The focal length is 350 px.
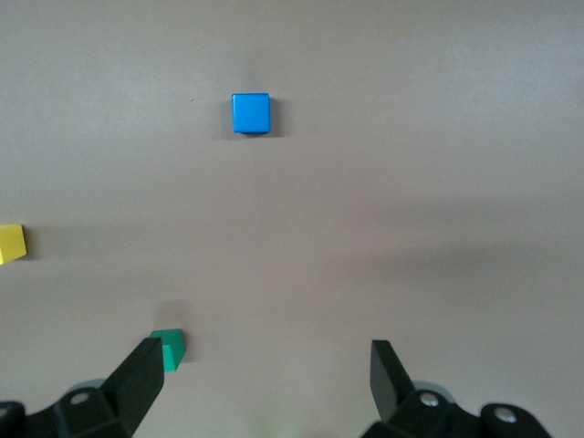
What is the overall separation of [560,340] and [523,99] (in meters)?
0.412

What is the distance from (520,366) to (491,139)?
0.399 meters

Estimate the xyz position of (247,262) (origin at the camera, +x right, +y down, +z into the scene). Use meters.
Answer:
(-0.074, 0.067, 0.566)

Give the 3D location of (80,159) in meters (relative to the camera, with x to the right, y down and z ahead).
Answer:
(-0.322, -0.092, 0.528)

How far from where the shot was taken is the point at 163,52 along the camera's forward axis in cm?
49.3

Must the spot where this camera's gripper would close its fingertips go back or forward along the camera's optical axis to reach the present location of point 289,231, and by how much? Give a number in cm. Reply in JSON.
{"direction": "forward", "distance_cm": 39.0}

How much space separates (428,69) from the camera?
0.499m

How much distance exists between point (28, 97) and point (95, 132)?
4.08 inches

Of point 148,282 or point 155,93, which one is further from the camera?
point 148,282

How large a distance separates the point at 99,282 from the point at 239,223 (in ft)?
0.834

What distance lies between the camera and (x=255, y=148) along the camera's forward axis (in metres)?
0.524

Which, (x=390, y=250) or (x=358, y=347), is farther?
(x=358, y=347)

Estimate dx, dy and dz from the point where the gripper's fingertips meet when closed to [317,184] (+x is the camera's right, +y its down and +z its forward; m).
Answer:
(0.045, -0.114, 0.373)

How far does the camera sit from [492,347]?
601 mm

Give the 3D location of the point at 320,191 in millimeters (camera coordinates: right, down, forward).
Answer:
(40, -45, 539)

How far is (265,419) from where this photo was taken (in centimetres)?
63.8

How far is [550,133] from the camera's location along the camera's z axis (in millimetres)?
519

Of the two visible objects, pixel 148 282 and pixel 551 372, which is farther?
pixel 551 372

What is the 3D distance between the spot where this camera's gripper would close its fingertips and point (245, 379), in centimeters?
50.9

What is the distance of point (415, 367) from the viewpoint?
24.06 inches

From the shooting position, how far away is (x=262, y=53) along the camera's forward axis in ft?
1.620

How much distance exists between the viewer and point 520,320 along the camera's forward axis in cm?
58.9

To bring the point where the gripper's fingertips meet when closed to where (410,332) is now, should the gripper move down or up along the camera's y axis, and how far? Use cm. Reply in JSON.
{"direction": "down", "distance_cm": 13.0}

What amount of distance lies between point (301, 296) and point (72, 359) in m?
0.414

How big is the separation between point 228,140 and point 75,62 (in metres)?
0.240
